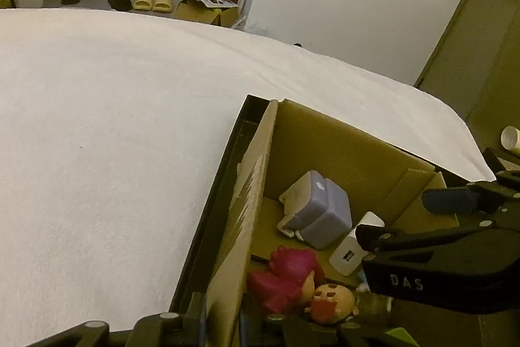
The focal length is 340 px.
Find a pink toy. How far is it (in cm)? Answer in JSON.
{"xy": [283, 288], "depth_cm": 21.2}
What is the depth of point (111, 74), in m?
0.395
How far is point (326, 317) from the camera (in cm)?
21.3
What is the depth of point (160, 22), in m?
0.524
